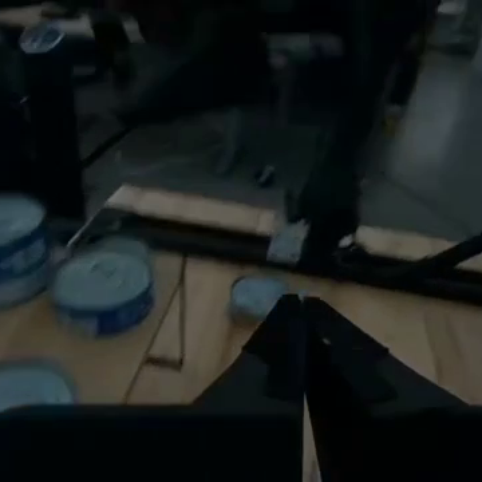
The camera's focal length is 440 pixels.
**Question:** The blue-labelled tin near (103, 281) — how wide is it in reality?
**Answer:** Approximately 7.8 cm.

